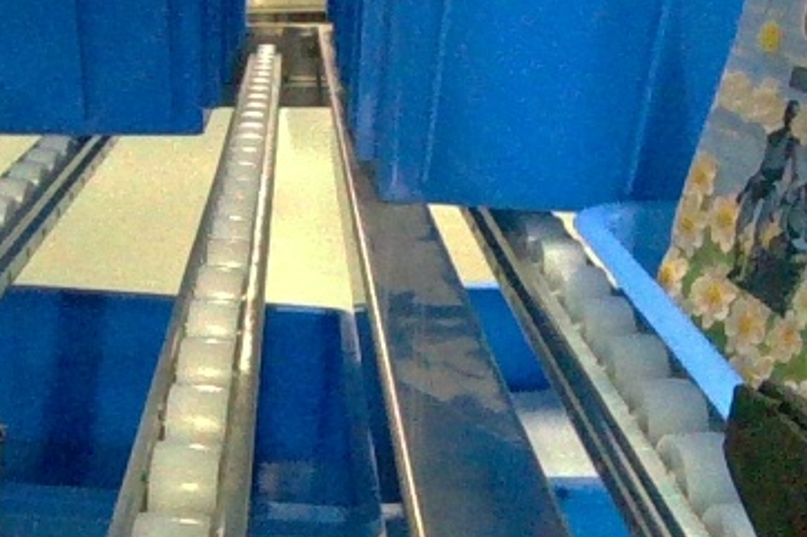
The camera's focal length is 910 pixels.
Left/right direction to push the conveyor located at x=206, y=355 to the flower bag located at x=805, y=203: right.
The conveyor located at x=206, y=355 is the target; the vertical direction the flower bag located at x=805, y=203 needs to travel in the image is down.
